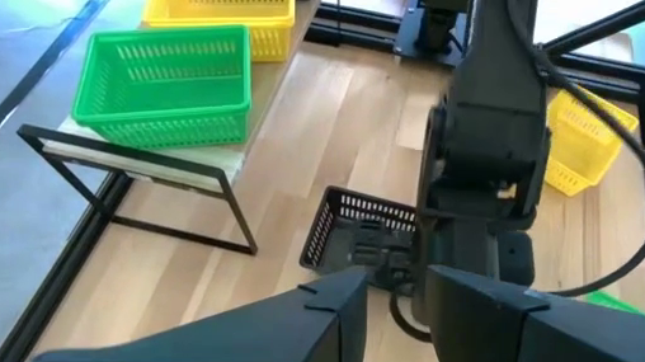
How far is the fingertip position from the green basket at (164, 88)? 42.2 centimeters
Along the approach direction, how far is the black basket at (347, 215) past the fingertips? 42.2 centimeters
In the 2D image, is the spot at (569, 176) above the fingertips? yes
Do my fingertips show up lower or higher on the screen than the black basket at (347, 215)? lower
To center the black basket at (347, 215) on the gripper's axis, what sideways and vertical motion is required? 2.6 centimeters left and 12.8 centimeters down
